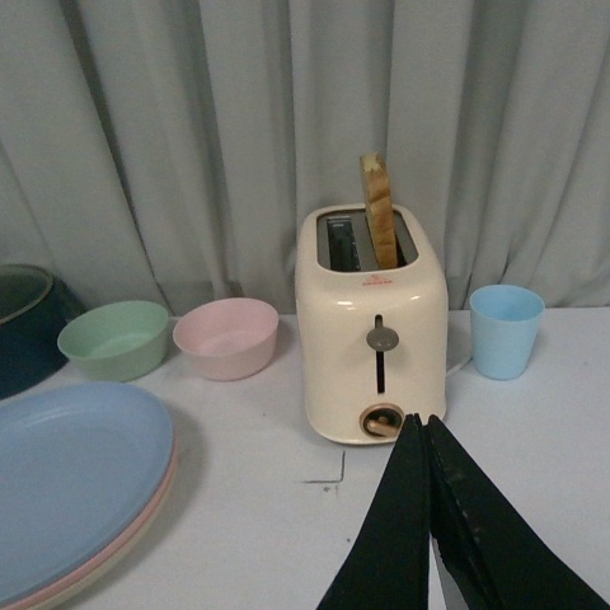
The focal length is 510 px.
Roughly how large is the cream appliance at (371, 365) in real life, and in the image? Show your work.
Physical span ≈ 19.0 cm
Endpoints: (371, 237), (371, 442)
Apparent span = 442 - 237 = 205 px
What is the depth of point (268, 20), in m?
0.451
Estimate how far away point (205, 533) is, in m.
0.392
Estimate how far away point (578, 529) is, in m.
0.389
